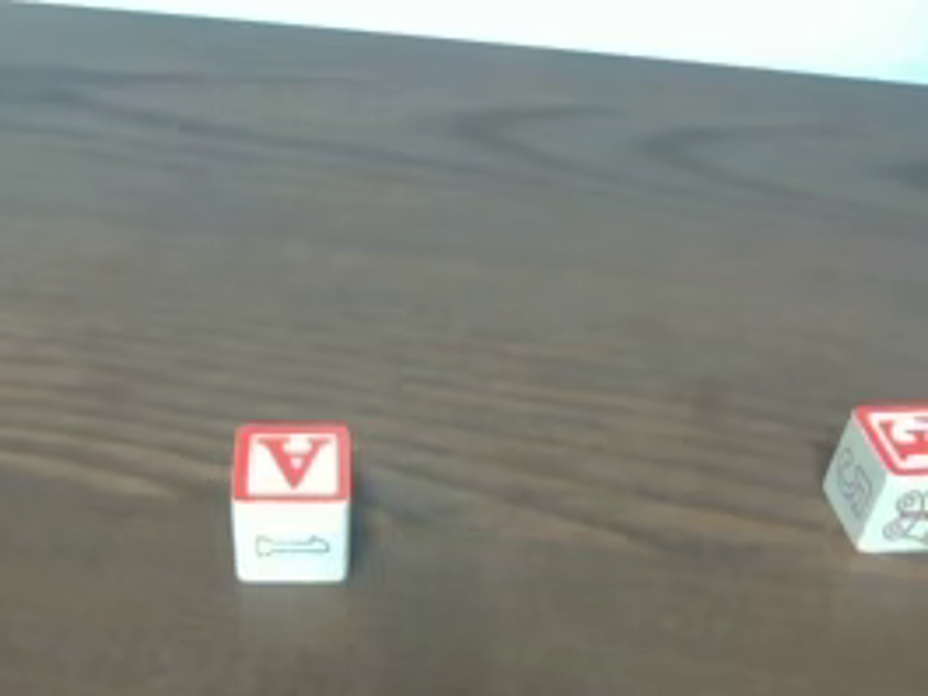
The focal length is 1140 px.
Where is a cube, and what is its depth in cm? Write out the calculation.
Pixel: (288, 459)
Endpoints: (292, 424), (292, 582)
Span in the image = 582 - 424 = 158 px
Real span: about 4.2 cm
Depth = focal length * real span / span in the image = 1140 * 4.2 / 158 = 30.3 cm
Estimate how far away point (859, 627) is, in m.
0.31
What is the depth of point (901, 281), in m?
0.44
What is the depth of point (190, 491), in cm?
33.1
